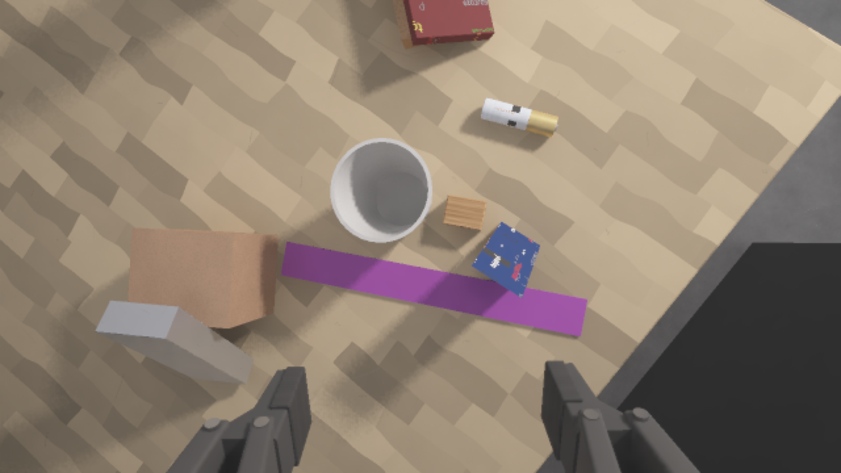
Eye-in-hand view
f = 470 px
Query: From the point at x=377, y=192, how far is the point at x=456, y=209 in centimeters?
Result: roughly 8 cm
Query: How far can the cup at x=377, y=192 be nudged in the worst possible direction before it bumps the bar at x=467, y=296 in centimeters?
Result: roughly 3 cm
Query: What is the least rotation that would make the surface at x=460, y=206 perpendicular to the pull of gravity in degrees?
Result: roughly 0 deg
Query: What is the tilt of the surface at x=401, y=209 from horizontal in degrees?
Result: roughly 0 deg
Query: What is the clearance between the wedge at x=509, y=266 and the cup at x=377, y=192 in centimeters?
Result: roughly 5 cm
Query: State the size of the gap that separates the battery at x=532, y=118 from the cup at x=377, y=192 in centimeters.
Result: roughly 7 cm
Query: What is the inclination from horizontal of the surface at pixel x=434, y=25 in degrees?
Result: roughly 26 deg
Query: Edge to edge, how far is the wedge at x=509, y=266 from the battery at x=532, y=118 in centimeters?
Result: roughly 8 cm
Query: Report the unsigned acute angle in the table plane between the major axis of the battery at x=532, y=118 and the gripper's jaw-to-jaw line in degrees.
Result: roughly 19 deg
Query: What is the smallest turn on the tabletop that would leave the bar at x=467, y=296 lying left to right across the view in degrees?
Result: roughly 10 deg
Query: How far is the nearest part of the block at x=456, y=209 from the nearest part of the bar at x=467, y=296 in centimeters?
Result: roughly 4 cm
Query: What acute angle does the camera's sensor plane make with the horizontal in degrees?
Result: roughly 9 deg
